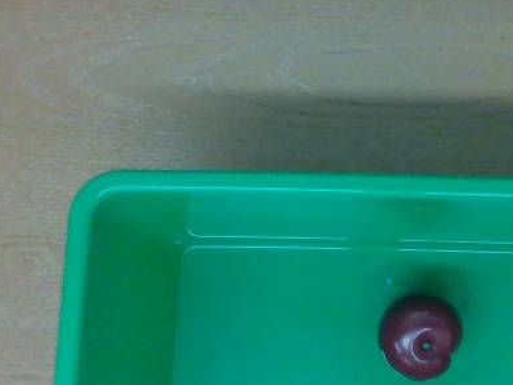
the dark red round fruit measured width (meters) ... 0.046
